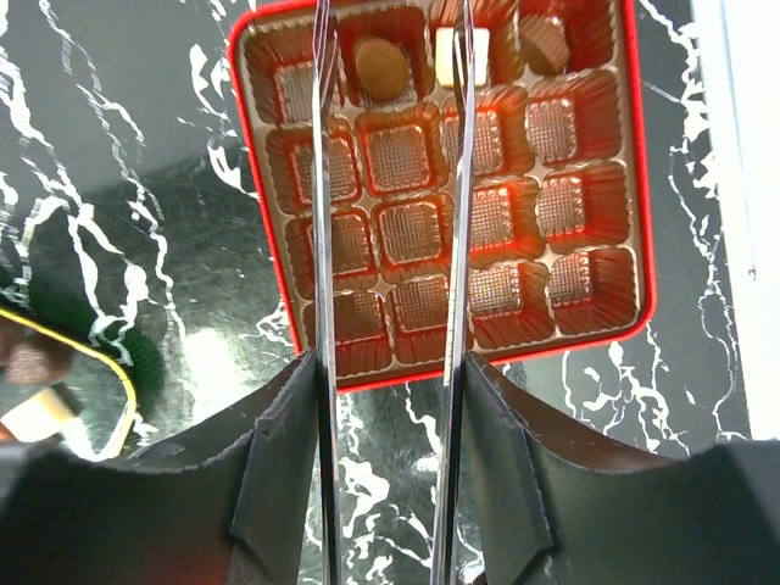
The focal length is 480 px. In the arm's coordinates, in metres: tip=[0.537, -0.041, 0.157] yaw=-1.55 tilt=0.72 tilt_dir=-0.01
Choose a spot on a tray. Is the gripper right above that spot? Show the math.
Tray: at (562, 246)
Going straight down, the gripper lands at: (386, 295)
Offset right in the image ≈ 0.093 m
Offset up in the image ≈ 0.030 m
Image right, in the arm's axes = (cos(yaw), sin(yaw)) = (cos(-1.55), sin(-1.55)) = (0.021, -1.000)
Image up, in the arm's axes = (-sin(yaw), cos(yaw)) = (1.000, 0.021)
Move = offset right * image right + offset up * image up = 0.093 * (0.021, -1.000) + 0.030 * (1.000, 0.021) = (0.032, -0.092) m
Goal = tip + move = (0.537, -0.041) + (0.032, -0.092) = (0.569, -0.133) m
Distance to move = sqrt(0.032^2 + (-0.092)^2) = 0.097 m
Lined up (within 0.02 m)? 0.097 >= 0.02, so no
